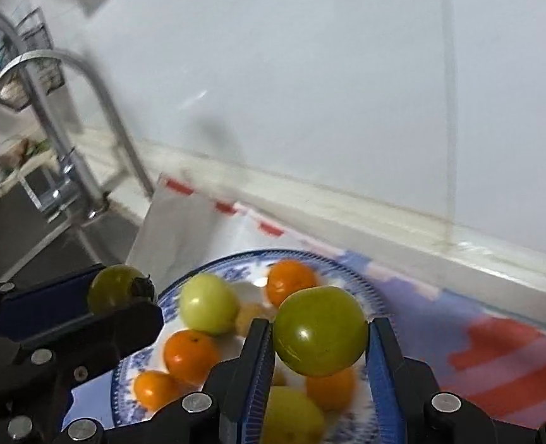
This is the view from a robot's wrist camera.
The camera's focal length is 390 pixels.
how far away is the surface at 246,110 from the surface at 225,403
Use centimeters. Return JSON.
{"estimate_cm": 27.6}
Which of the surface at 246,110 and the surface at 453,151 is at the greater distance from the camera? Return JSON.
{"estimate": "surface at 246,110"}
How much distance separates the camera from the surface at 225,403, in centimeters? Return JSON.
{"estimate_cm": 8.8}
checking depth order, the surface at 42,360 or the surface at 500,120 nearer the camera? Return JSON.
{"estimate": "surface at 42,360"}
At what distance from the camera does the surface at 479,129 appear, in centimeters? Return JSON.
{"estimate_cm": 19.3}
